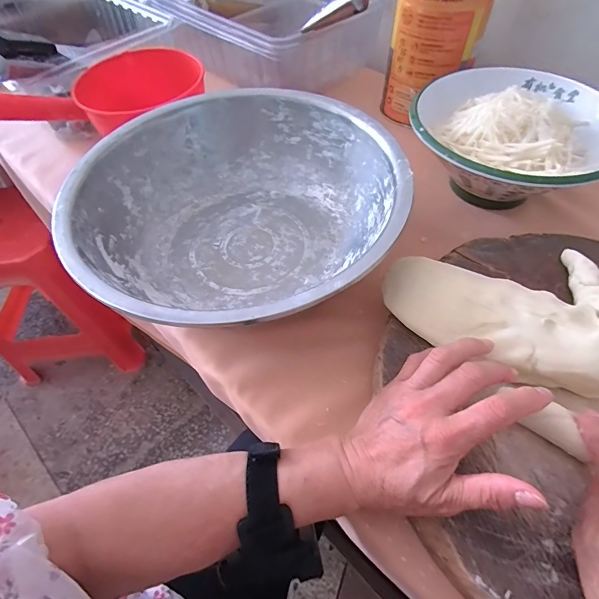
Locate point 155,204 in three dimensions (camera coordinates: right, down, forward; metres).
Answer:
(-0.185, -0.122, 0.479)

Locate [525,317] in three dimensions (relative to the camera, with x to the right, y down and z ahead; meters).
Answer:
(0.182, 0.014, 0.300)

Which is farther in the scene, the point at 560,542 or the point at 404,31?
the point at 404,31

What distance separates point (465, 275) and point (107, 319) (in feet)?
3.261

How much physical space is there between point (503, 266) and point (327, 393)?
8.55 inches

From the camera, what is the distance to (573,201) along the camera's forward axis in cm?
46.1

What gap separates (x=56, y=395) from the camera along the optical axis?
43.92 inches

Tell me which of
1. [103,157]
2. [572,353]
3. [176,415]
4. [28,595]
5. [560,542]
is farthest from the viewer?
[176,415]

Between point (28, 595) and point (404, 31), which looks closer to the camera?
point (28, 595)

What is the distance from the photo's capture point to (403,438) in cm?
24.5

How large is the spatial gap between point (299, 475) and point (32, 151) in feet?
2.233

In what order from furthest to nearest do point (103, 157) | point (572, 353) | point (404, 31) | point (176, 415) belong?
point (176, 415) > point (404, 31) > point (103, 157) > point (572, 353)

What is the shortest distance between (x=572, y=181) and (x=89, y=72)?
62.7 centimetres

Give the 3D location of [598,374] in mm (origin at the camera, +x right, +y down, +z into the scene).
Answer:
(223, 56, 278)

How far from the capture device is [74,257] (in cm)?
31.8

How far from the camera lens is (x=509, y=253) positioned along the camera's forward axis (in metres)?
0.384

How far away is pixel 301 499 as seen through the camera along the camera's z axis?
0.245 metres

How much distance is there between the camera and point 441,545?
9.75 inches

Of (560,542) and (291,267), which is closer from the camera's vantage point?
(560,542)

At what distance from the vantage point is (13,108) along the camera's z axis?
0.481 meters

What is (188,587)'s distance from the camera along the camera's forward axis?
34.3 centimetres

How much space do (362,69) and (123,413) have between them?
1052 mm

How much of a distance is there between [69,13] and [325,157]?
766 mm
